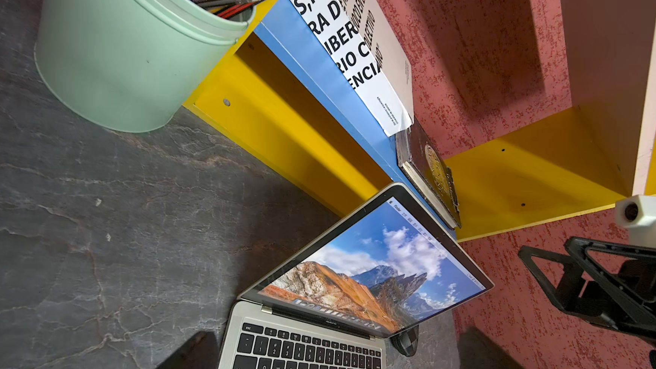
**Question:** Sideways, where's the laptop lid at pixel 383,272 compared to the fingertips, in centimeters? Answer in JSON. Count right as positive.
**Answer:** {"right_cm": 5.3}

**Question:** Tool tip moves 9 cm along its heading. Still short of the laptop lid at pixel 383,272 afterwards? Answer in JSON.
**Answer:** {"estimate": true}

